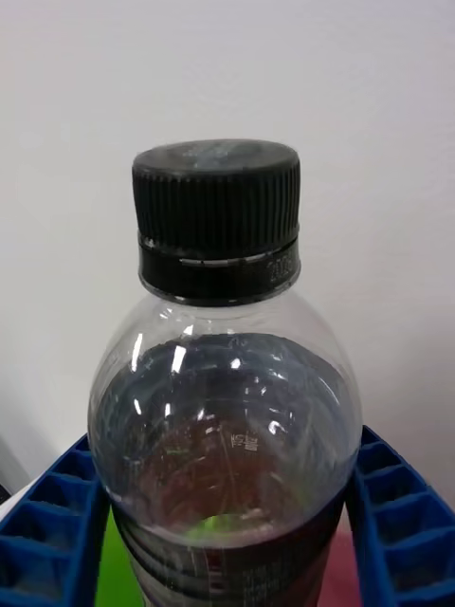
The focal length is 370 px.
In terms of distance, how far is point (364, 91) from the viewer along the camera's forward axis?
23.8cm

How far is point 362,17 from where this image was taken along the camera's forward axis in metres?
0.222

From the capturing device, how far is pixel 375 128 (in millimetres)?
245

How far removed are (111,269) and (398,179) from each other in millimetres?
281

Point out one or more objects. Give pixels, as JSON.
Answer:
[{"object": "PET bottle", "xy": [223, 417]}, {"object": "ribbed black cap", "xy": [218, 215]}]

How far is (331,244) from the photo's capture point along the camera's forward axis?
29.3 centimetres

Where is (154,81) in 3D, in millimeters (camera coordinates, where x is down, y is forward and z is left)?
(-178, 292, 54)

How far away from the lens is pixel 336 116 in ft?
0.823

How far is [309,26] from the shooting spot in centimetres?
23.5

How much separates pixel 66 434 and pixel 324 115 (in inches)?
23.73

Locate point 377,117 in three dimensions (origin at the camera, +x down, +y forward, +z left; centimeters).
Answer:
(-12.4, 24.2, -10.1)

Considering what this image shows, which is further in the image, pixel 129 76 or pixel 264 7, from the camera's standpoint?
pixel 129 76

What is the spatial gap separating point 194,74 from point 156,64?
3.3cm

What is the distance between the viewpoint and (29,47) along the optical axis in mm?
327

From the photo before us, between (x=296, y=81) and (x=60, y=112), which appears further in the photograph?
(x=60, y=112)

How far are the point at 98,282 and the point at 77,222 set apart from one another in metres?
0.067

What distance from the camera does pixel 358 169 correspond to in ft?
0.853

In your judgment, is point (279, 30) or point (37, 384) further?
point (37, 384)
